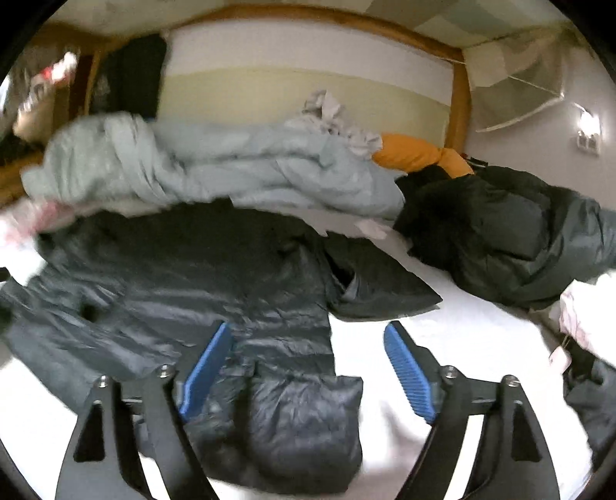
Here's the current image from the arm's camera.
For this image, determine the depth of the surface at x=425, y=275.

42.8 centimeters

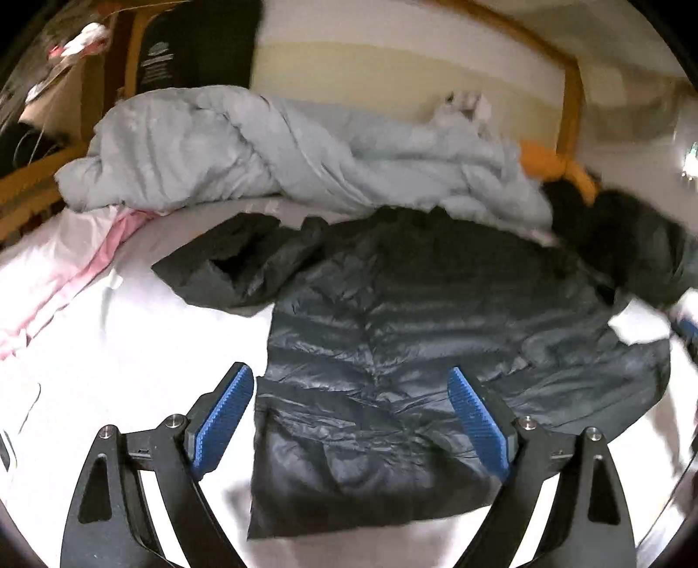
For this image, determine the depth of the surface at x=336, y=271.

30.4 centimeters

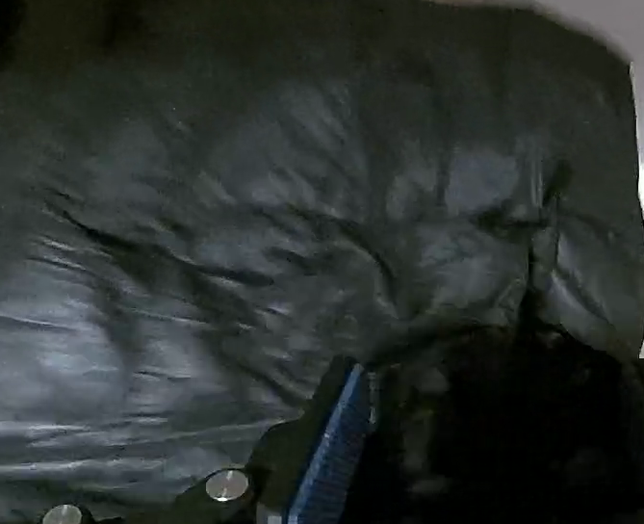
For this image, determine the depth of the surface at x=608, y=232.

14.9 centimeters

